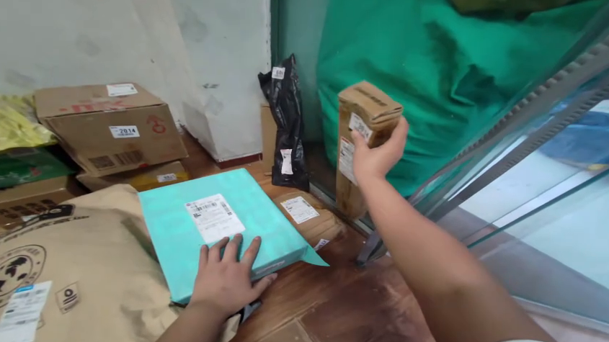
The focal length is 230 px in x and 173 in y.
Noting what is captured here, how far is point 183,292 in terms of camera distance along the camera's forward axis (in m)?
0.30

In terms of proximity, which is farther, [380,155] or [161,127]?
[161,127]

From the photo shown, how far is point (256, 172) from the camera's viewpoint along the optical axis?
1045 mm

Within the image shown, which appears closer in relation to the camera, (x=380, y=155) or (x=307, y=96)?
(x=380, y=155)

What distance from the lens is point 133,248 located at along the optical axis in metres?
0.40

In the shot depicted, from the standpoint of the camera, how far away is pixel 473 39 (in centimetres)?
41.0

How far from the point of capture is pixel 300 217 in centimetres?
63.8

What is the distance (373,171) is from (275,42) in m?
0.74

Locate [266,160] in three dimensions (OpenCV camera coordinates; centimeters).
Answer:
(-16.5, -5.7, 99.6)

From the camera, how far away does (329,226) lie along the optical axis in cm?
62.1

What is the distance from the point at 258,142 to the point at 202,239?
0.77 meters

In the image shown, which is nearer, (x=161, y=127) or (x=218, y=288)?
(x=218, y=288)

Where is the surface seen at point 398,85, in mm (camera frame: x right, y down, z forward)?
(221, -260, 576)

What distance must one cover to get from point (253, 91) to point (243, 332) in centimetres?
100.5

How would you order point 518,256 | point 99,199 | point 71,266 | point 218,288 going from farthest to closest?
point 518,256 > point 99,199 > point 71,266 > point 218,288

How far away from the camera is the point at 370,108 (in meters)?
0.34

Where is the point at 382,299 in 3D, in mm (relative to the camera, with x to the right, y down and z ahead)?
(218, 474, 562)

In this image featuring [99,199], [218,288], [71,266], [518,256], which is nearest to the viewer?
[218,288]

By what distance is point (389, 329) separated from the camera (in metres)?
0.50

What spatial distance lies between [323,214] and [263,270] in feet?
1.02

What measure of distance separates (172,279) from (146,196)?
0.24m

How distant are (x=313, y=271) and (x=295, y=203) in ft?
0.91

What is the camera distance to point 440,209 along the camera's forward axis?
51.6 cm
